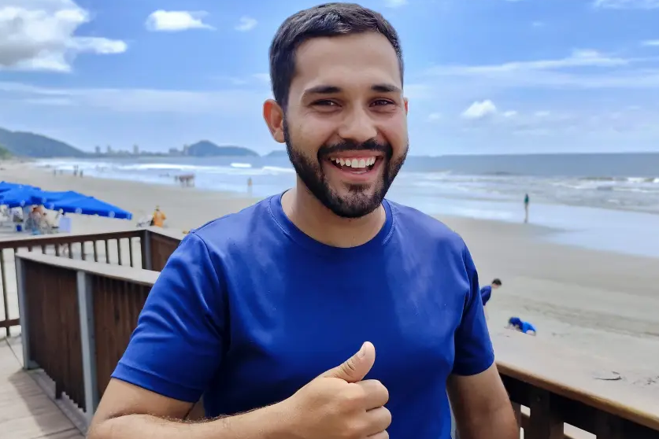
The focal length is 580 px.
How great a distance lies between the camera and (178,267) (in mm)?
1127

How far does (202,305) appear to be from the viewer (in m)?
1.09

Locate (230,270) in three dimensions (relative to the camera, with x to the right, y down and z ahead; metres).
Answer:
(-0.19, 0.10, 1.15)

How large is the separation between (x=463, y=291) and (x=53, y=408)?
10.8 ft

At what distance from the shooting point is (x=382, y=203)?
1418 mm

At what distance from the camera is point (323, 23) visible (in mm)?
1201

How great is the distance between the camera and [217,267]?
1.15 metres

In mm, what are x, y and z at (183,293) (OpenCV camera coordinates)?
(-270, 138, 1091)

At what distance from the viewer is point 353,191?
1.21m

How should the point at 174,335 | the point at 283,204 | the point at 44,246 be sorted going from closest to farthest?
the point at 174,335 → the point at 283,204 → the point at 44,246

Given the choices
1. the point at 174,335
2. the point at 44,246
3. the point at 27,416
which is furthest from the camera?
the point at 44,246

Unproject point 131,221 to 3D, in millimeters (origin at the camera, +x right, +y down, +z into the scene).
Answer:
(-7438, 81, 22280)

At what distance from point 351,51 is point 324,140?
19 centimetres

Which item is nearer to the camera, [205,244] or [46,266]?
[205,244]

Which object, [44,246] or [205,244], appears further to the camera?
[44,246]

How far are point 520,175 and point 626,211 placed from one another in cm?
3302

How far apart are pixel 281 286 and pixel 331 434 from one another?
33 centimetres

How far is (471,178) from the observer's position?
50087 millimetres

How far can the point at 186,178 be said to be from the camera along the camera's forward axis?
1841 inches

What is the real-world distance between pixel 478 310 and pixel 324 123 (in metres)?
0.58

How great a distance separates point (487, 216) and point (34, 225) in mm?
16149

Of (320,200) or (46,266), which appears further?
(46,266)

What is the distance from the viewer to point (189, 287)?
110 cm
